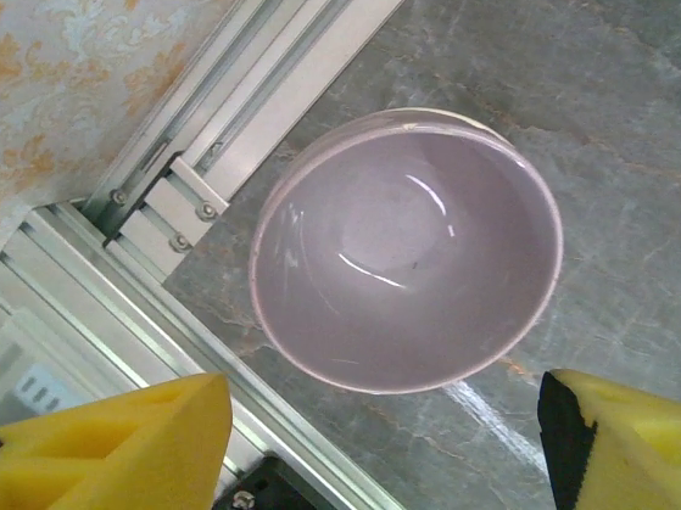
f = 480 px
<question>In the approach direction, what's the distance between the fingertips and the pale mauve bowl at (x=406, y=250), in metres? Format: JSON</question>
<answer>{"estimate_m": 0.140}</answer>
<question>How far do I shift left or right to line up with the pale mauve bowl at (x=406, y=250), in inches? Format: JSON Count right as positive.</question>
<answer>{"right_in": 0.5}</answer>
